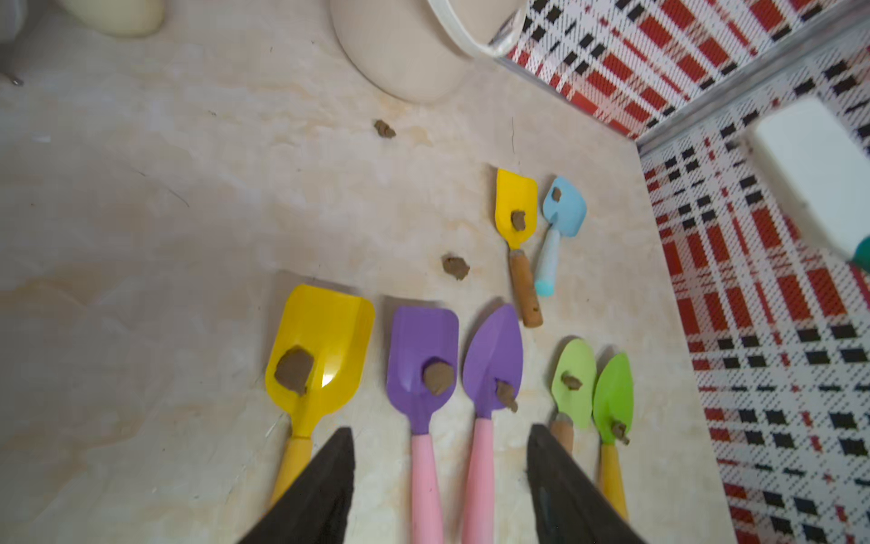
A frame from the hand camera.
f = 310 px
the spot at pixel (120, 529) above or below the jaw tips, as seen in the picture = Below.
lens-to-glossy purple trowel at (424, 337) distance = 28.4 cm.
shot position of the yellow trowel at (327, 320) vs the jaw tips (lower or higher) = Higher.
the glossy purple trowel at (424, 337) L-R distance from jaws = Left: 1.4 cm.
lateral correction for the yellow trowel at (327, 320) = Left.
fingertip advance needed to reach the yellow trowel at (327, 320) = 14.0 cm.
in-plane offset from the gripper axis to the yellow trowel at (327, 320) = Left: 9.0 cm, then down: 5.7 cm.
